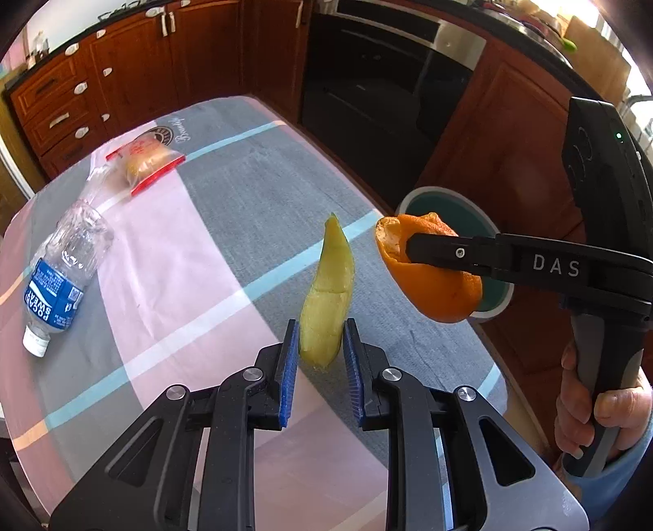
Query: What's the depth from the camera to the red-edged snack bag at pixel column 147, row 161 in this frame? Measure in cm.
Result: About 22.9cm
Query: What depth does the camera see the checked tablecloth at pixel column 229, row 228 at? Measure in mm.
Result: About 229mm
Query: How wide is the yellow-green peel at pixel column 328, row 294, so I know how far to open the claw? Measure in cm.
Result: About 2.3cm
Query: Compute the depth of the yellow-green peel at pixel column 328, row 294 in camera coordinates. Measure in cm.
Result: About 13.3cm
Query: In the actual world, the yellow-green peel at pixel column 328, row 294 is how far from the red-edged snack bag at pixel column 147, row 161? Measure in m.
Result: About 0.269m
